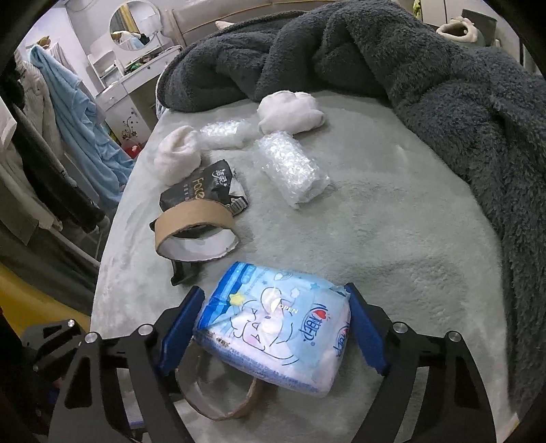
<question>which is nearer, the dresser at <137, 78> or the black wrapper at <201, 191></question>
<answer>black wrapper</answer>
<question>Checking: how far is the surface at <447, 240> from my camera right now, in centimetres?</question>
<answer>10.9</answer>
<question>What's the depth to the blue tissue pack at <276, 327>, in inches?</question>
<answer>3.4</answer>
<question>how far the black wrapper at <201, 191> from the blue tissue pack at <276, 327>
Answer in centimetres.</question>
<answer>12.5</answer>
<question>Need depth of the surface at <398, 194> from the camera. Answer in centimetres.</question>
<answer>14.0</answer>
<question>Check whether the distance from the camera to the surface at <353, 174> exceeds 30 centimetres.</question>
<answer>No.</answer>
